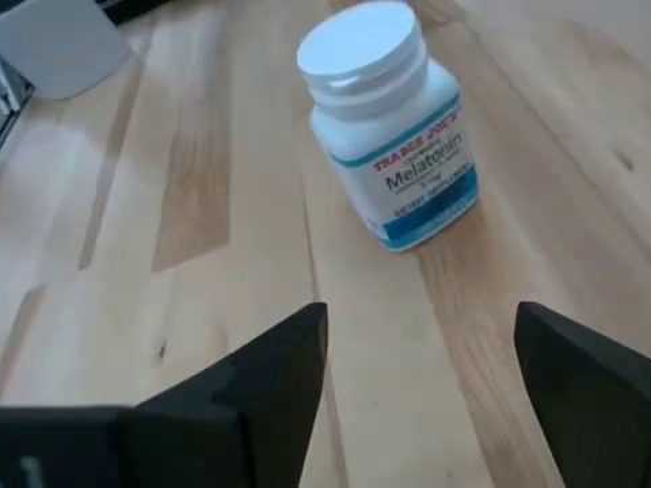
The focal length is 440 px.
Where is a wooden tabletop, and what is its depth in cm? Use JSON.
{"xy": [650, 176], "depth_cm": 17.2}
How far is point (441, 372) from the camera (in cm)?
15.3
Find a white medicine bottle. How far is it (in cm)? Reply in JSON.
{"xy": [385, 129], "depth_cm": 14.1}
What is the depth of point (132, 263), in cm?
24.1
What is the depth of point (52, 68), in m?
0.392
